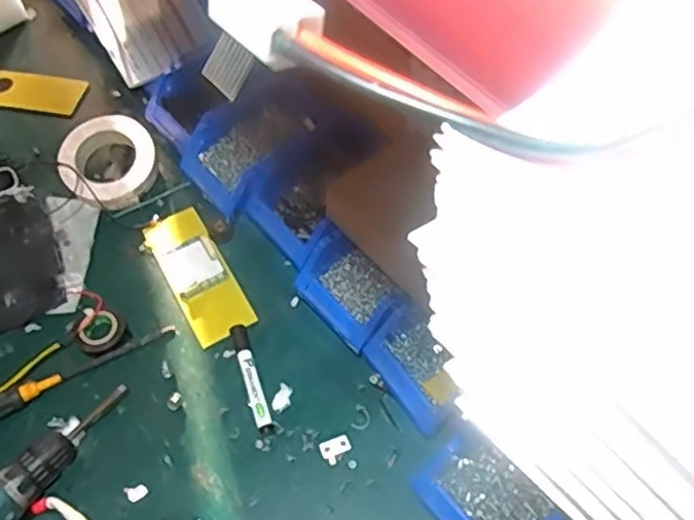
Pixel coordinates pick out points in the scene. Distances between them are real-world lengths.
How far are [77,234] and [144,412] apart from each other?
0.882ft

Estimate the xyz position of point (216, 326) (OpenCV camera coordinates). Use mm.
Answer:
(-152, 77, 796)

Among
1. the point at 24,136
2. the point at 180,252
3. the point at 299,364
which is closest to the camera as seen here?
the point at 299,364

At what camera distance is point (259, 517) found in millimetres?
680

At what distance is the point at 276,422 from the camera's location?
725 mm

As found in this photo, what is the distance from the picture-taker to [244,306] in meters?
0.803

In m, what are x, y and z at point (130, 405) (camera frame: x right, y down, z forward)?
(-0.237, 0.159, 0.745)

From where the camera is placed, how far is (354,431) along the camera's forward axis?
72.1 cm

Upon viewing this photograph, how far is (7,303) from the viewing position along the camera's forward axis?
2.560ft

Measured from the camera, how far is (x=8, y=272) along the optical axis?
77.4cm

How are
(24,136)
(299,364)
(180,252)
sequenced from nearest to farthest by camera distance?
(299,364) < (180,252) < (24,136)

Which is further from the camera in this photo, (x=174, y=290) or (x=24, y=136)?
(x=24, y=136)

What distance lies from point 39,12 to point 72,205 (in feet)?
1.583

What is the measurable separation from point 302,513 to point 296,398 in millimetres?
121

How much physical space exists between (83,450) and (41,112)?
20.90 inches

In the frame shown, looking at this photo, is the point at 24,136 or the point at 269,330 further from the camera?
the point at 24,136

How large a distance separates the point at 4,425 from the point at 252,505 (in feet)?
0.924

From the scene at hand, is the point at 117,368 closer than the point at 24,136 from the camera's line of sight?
Yes

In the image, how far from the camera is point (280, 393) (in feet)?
2.444

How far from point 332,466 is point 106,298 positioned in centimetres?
33.8

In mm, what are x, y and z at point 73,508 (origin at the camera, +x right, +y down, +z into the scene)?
(-267, 242, 665)

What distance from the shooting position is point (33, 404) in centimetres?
73.8

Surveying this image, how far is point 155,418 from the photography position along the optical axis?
0.736m
